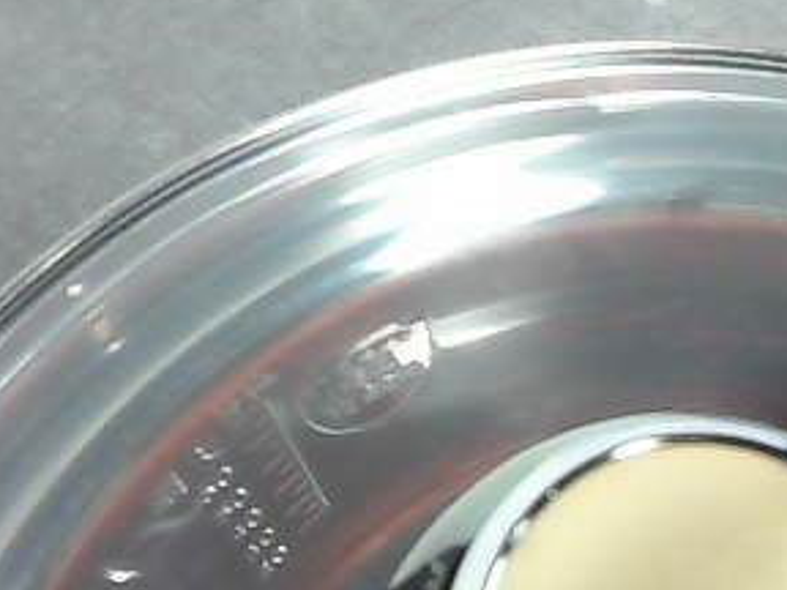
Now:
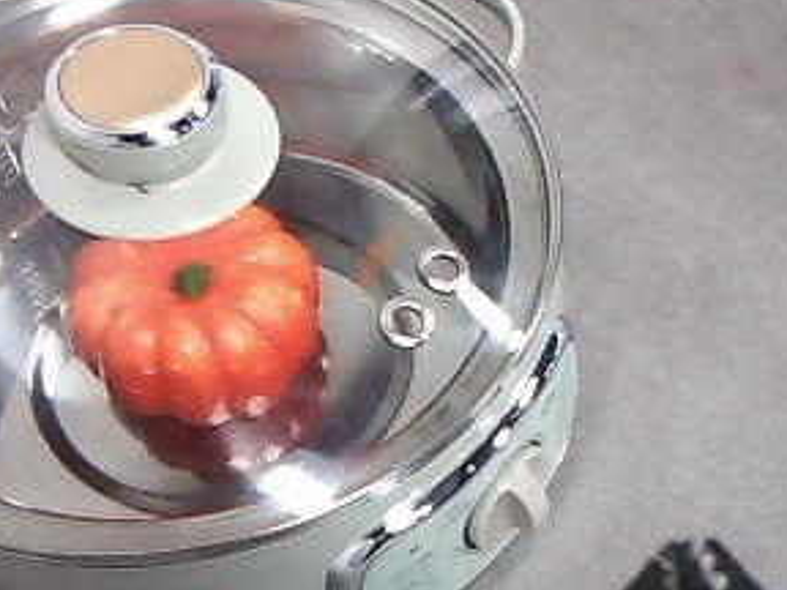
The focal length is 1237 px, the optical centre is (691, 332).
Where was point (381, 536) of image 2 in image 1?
out of view
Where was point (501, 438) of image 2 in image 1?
out of view
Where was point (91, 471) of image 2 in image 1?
out of view
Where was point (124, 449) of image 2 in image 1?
out of view
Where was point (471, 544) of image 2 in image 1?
out of view
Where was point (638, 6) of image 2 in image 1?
out of view
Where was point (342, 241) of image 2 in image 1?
out of view
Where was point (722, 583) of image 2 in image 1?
on the gripper
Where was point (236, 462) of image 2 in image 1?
out of view
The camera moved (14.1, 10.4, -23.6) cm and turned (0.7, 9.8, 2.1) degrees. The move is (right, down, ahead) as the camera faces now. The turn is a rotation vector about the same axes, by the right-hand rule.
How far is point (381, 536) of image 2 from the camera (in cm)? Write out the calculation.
Same point in image 1: out of view, so can't triangulate
Estimated depth: about 37.0 cm
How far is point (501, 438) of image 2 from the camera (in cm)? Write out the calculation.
Same point in image 1: out of view, so can't triangulate
Estimated depth: about 39.0 cm
